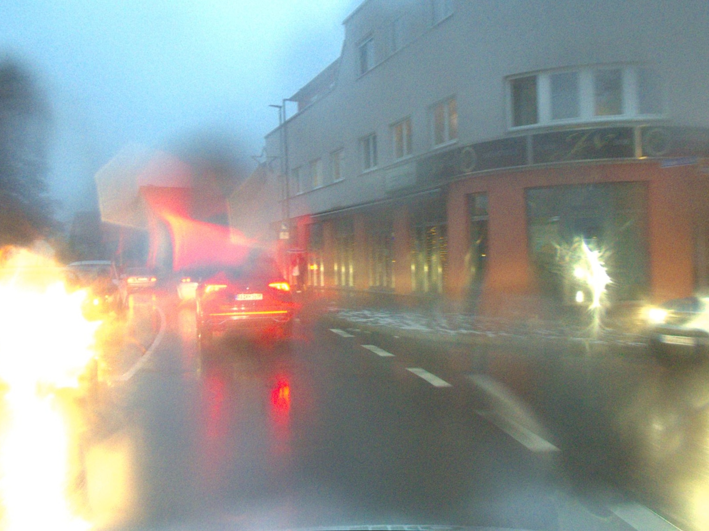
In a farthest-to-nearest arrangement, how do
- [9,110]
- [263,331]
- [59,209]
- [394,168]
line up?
[59,209], [9,110], [394,168], [263,331]

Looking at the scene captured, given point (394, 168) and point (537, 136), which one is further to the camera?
point (394, 168)

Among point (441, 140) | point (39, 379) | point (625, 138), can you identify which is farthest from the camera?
point (441, 140)

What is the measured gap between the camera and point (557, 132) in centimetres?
1798

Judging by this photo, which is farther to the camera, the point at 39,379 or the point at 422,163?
the point at 422,163

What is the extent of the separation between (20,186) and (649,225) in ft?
138

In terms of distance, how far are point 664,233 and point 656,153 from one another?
9.84 ft

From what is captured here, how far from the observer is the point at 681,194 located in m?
17.6

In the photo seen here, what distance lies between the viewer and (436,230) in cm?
2209

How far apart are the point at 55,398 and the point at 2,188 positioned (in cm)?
4088

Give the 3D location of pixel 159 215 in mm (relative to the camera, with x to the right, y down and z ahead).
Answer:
(-17473, -4308, 64599)

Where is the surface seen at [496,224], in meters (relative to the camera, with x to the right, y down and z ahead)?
(3.82, -1.05, 19.09)

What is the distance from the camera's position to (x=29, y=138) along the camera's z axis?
169 ft

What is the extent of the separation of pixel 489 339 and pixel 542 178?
6008mm

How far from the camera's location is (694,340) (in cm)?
930

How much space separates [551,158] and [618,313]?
13.3 ft

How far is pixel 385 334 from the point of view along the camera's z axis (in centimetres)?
1512

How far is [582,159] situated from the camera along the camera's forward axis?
17.6 meters

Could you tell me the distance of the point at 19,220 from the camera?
45.4 meters

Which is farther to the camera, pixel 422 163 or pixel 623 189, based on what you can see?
pixel 422 163

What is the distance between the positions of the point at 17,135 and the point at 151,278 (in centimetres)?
1997

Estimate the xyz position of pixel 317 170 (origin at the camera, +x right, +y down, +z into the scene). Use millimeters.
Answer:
(-1761, -4293, 33790)

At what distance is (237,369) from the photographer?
1301 centimetres
